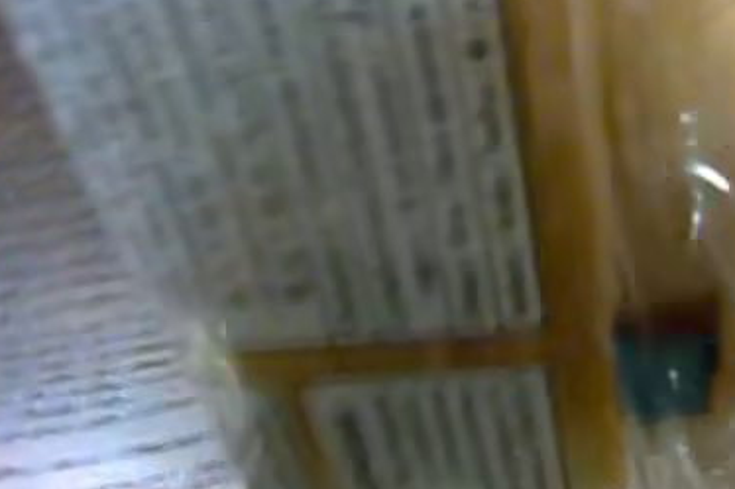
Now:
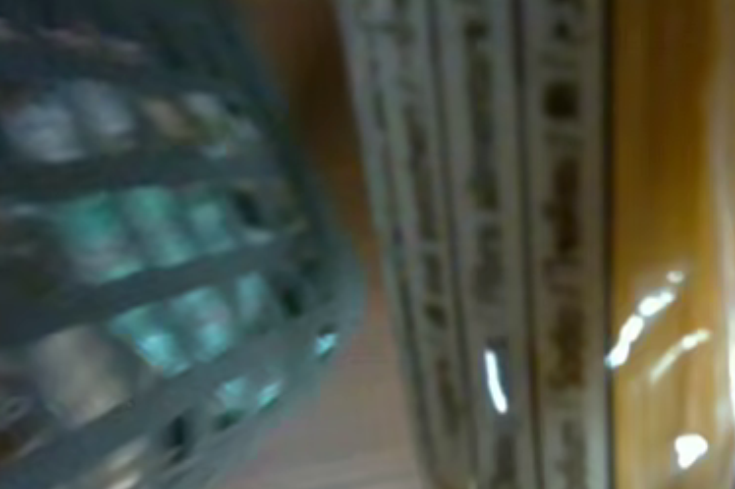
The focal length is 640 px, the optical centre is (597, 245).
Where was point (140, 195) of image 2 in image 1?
out of view
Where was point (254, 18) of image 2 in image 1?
out of view
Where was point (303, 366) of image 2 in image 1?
out of view
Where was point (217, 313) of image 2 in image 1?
out of view
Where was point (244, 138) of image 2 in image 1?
out of view
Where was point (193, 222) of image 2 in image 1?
out of view
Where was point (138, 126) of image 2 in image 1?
out of view
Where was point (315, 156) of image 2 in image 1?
out of view
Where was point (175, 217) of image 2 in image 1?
out of view
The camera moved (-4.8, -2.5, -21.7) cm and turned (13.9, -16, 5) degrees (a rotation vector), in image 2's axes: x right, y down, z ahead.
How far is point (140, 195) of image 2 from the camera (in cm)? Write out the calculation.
Same point in image 1: out of view, so can't triangulate
Depth ≈ 20.0 cm
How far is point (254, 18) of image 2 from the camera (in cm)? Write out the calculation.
Same point in image 1: out of view, so can't triangulate
Depth ≈ 30.9 cm
